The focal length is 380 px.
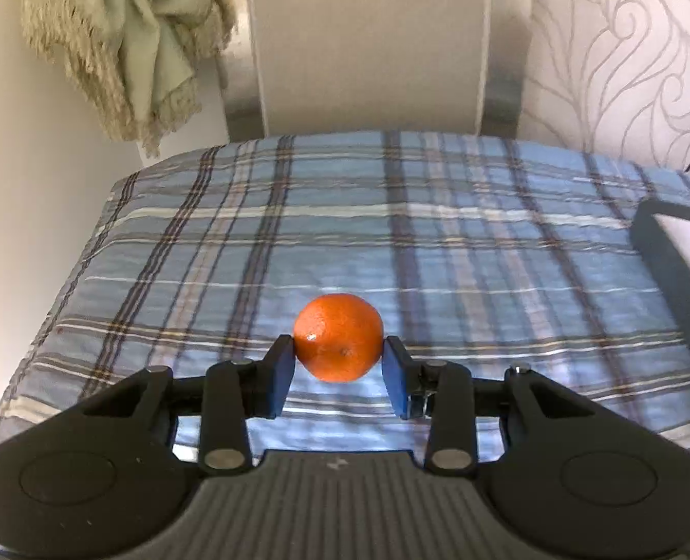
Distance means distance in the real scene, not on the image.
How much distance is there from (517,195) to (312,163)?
0.197 meters

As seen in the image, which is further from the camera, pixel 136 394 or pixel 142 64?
pixel 142 64

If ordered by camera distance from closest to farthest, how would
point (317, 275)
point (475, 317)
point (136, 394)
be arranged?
1. point (136, 394)
2. point (475, 317)
3. point (317, 275)

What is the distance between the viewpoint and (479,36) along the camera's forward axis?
0.369 metres

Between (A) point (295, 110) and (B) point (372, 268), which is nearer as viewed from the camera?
(B) point (372, 268)

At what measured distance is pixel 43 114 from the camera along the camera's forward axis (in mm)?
301

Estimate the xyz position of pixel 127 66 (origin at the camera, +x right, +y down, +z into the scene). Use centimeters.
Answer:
(-22.2, -21.3, 29.9)

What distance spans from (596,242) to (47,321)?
0.484 metres

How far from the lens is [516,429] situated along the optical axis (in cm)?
7.6

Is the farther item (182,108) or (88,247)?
(182,108)

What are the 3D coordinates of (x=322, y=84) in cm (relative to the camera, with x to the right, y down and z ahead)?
(-2.8, -24.2, 43.3)

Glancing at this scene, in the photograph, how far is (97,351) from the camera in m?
0.211

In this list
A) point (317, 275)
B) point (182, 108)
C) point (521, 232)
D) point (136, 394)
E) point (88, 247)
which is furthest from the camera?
point (182, 108)

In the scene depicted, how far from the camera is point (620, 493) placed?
0.148 ft

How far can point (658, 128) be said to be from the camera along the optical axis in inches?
17.37

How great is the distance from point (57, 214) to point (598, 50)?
0.755 m

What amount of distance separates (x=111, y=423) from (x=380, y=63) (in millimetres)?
459

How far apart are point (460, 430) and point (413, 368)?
0.039 meters

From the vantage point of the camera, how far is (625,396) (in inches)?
6.83

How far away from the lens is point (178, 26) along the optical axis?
33.2 centimetres

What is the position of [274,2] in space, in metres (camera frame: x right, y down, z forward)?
(-0.082, -0.325, 0.360)

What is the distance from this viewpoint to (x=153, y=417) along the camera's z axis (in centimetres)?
7.3

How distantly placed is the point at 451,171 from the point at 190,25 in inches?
13.07
